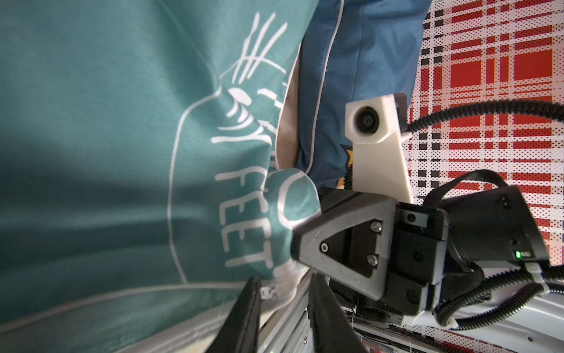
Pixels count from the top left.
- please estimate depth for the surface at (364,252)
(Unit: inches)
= 5.5
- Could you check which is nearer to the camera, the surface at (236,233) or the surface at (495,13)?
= surface at (236,233)
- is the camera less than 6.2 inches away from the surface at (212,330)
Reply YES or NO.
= YES
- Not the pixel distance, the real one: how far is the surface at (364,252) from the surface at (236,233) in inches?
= 3.6
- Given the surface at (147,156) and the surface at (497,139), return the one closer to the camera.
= surface at (147,156)
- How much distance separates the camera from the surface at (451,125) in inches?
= 23.0
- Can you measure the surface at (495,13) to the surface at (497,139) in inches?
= 13.0
